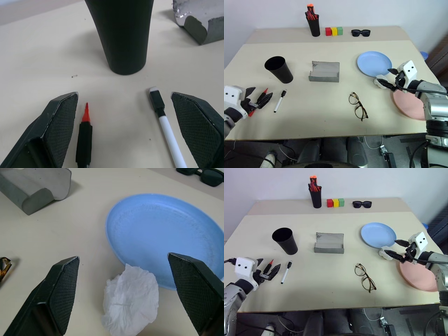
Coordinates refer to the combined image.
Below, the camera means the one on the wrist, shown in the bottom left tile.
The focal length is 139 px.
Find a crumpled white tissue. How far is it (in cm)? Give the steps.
Location: (130, 302)
Endpoints: (103, 298), (158, 303)
Span in pixels = √((158 - 103)² + (303 - 298)²) = 55 px
Real span ≈ 5.1 cm
Distance from the camera = focal length · real span / span in pixels = 139 · 5.1 / 55 = 12.9 cm
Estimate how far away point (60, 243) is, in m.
0.207
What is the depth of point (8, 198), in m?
0.251
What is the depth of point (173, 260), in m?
0.096
